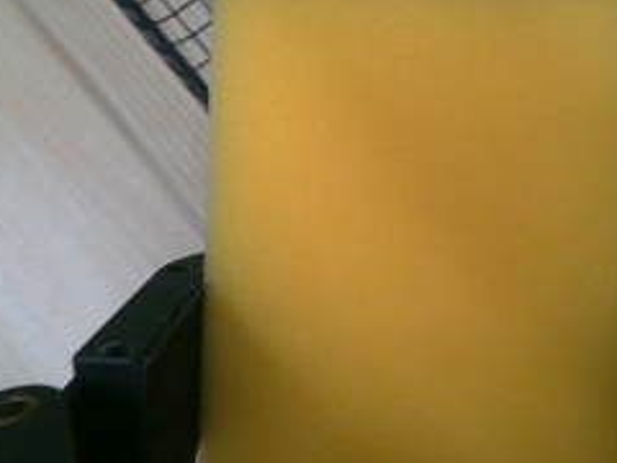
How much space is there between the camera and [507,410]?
7.4cm

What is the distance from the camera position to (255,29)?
0.08 metres

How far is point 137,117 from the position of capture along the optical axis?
0.25 m

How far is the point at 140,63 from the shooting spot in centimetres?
25.1

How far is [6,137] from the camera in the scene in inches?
9.80

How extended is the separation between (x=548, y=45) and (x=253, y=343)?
6.0 cm

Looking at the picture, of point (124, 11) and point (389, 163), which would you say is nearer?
point (389, 163)

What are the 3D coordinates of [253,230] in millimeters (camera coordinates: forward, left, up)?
(80, 8, 0)

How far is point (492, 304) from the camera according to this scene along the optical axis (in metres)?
0.08

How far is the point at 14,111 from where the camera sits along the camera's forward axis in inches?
9.88

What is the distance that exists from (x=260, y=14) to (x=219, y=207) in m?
0.03

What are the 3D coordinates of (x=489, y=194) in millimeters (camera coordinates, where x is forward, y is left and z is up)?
(77, -26, 5)

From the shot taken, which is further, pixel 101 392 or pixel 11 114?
pixel 11 114

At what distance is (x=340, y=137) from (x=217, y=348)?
35 millimetres

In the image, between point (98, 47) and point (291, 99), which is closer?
point (291, 99)

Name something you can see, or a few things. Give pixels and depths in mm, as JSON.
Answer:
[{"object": "yellow sponge", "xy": [433, 255], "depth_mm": 77}]

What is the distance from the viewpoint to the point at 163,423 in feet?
0.23

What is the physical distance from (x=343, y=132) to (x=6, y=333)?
0.21m
